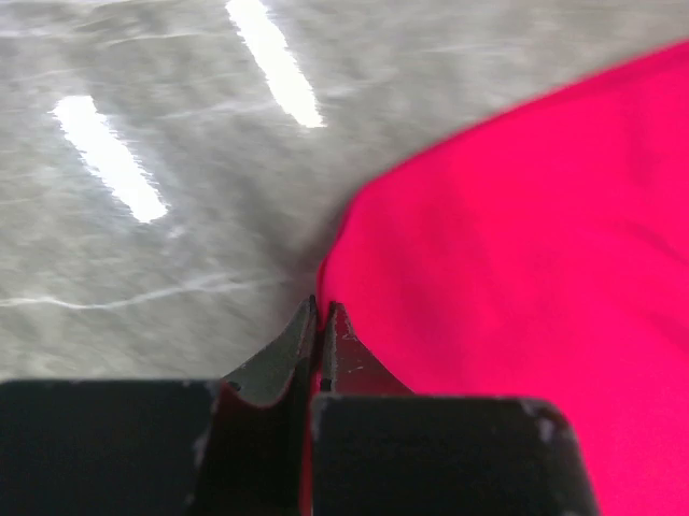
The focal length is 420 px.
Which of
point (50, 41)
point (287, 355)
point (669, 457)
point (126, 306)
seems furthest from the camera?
point (669, 457)

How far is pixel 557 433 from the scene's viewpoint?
32 mm

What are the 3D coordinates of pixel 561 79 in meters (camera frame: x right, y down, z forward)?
(0.094, -0.078, 0.178)

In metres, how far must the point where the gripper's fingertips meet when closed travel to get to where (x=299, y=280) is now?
0.03

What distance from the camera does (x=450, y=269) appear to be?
161 millimetres

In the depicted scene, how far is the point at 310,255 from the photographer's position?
177mm

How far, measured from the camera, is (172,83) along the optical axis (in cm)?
14.7

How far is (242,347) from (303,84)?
11.0 cm

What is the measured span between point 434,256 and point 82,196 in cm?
13.1

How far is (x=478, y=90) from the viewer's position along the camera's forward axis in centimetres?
17.2

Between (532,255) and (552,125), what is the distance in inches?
2.30

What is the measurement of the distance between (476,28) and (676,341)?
15.6cm

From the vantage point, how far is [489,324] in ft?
0.55

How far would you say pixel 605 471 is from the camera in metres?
0.19

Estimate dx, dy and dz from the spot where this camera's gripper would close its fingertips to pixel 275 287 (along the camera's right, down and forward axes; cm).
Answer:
(-2.3, -0.6, 2.8)

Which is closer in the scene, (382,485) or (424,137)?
(382,485)

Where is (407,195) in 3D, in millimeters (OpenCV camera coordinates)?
(25, -26, 166)

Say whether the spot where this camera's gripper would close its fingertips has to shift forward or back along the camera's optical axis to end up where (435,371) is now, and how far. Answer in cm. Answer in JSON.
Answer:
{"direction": "forward", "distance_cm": 2.1}

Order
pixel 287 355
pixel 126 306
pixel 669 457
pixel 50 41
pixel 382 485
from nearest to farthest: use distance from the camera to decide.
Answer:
pixel 382 485 → pixel 287 355 → pixel 50 41 → pixel 126 306 → pixel 669 457

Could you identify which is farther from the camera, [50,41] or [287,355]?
[50,41]

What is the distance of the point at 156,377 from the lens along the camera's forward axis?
7.23 inches

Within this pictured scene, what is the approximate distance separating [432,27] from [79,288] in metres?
0.17

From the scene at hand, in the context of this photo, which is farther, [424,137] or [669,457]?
[669,457]

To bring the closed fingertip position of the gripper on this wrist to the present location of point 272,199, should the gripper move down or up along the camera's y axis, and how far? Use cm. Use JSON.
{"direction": "up", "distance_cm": 4.2}

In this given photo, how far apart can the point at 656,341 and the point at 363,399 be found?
19.8 cm

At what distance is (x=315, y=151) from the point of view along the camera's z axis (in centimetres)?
16.5

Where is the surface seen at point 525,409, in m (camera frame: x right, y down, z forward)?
(0.014, 0.012, 0.033)
